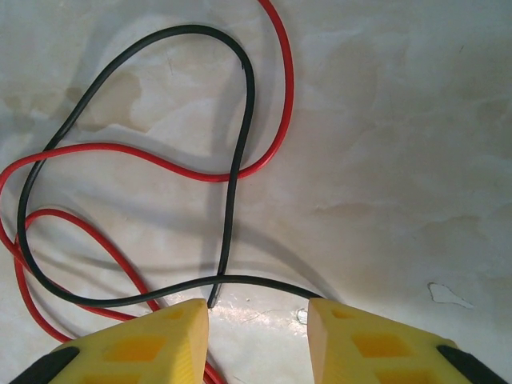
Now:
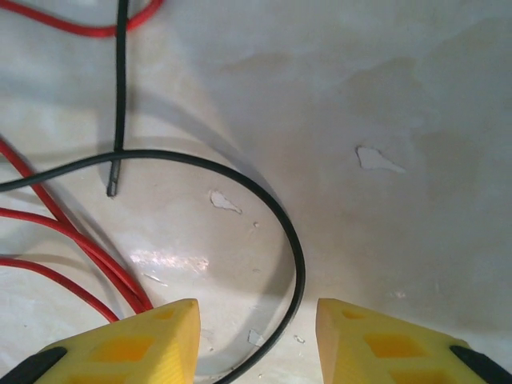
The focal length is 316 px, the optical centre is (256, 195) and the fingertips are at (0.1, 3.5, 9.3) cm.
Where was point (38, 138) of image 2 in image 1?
[150, 254]
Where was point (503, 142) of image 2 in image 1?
out of view
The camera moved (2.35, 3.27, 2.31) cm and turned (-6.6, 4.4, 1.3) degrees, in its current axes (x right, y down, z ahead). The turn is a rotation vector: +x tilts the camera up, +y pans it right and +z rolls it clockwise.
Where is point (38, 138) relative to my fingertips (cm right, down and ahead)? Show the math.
Same point in image 1: (150, 254)
Lens distortion: small
Without the rotation = (150, 254) rotated by (6.6, -4.4, -1.3) degrees = (125, 221)
Parallax in x = 125 - 38 = 87 px
Pixels from centre = 125 - 256 = -131 px
Depth = (focal length * move right - pixels from centre * move ahead) / parallax = (316 * 2.35 - (-131) * 2.31) / 87 = (742.6 - (-302.61)) / 87 = 1045.21 / 87 = 12.0 cm
Right of the camera: about -8.4 cm
Down from the camera: about -2.2 cm
From the fingertips = (right, down, depth) - fingertips = (-8.4, -2.2, 12.0) - (0.1, 3.5, 9.3) = (-8.5, -5.7, 2.7) cm
Between the fingers? no
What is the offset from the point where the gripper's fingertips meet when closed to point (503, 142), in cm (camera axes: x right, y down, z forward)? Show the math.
Same point in image 1: out of view, so can't triangulate
Estimated depth: about 9.2 cm
Right of the camera = (x - centre x) * depth / focal length = (503 - 256) * 9.2 / 316 = 7.2 cm
Down from the camera = (y - centre y) * depth / focal length = (142 - 195) * 9.2 / 316 = -1.5 cm
From the fingertips = (right, down, depth) - fingertips = (7.2, -1.5, 9.2) - (0.1, 3.5, 9.3) = (7.1, -5.0, -0.1) cm
Between the fingers? no
